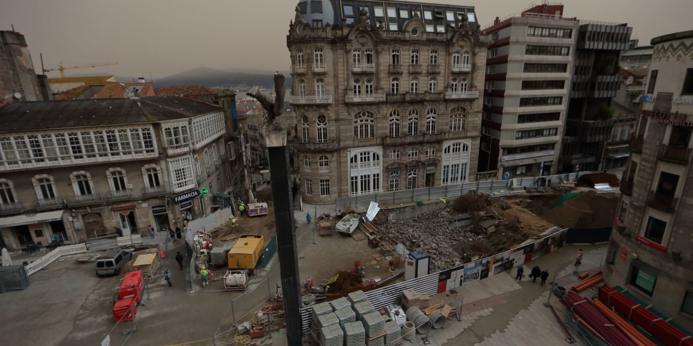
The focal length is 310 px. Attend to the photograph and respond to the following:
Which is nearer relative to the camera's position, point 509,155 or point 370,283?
point 370,283

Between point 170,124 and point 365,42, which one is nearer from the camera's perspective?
point 170,124

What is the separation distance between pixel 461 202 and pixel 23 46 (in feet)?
178

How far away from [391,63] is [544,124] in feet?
90.4

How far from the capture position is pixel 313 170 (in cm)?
3941

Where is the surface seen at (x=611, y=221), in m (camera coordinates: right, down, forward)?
(31.50, 5.73, 37.38)

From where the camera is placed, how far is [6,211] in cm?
2875

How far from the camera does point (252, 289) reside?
23250mm

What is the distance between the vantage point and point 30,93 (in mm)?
37312

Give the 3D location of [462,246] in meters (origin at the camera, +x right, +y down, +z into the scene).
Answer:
(11.31, 7.17, 30.55)

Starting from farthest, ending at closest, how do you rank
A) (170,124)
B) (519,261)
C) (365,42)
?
(365,42), (170,124), (519,261)

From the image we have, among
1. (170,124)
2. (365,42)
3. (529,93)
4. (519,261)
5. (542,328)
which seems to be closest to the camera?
(542,328)

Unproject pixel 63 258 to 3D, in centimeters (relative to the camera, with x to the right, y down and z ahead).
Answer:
(-2581, 779, 2866)

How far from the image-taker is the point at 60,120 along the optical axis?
28906mm

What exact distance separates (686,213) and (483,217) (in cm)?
1877

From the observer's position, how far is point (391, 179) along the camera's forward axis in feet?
140

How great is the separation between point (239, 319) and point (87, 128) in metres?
23.0

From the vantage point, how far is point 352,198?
38.4 m

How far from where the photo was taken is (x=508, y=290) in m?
23.1

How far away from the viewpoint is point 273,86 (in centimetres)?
1330

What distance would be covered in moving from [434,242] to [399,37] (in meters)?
24.4

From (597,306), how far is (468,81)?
3064 centimetres
